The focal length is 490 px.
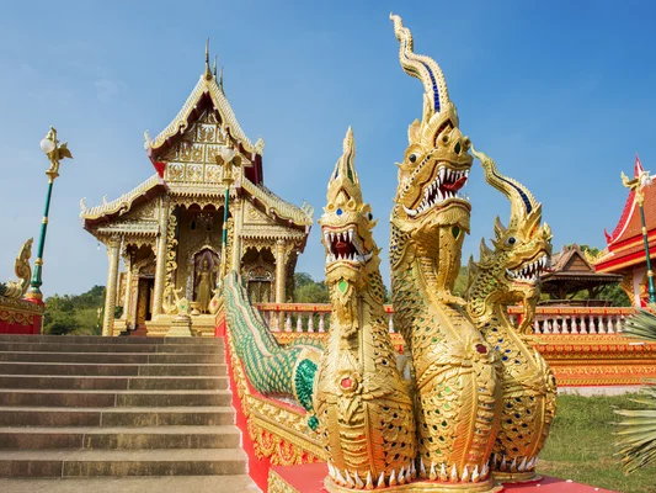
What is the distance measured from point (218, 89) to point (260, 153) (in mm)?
3162

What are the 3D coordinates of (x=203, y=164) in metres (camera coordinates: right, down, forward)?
(-4.69, -3.09, 18.41)

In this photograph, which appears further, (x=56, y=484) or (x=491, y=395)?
(x=56, y=484)

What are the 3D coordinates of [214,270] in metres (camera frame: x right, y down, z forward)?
(-4.44, 0.94, 19.13)

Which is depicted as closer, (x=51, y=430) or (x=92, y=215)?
(x=51, y=430)

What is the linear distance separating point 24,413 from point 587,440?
6448mm

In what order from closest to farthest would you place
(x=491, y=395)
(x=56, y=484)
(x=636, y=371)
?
1. (x=491, y=395)
2. (x=56, y=484)
3. (x=636, y=371)

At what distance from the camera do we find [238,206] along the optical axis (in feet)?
58.1

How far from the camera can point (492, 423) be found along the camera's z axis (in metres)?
2.24

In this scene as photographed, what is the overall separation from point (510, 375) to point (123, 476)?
11.2ft

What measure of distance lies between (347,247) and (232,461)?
113 inches

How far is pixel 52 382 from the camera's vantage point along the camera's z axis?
5.82m

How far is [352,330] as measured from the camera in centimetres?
230

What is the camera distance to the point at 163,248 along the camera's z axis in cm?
1754

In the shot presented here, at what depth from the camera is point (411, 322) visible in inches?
102

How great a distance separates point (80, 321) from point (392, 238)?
42.6 meters

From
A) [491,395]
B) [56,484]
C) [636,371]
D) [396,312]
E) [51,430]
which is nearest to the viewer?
[491,395]

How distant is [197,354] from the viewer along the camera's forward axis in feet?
22.6

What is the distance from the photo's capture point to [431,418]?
2271 mm

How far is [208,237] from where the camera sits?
19459 mm

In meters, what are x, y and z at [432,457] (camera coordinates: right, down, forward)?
(0.49, 0.98, 2.27)

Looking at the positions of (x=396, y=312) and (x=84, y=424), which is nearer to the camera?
(x=396, y=312)

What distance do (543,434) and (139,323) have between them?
18.8 m
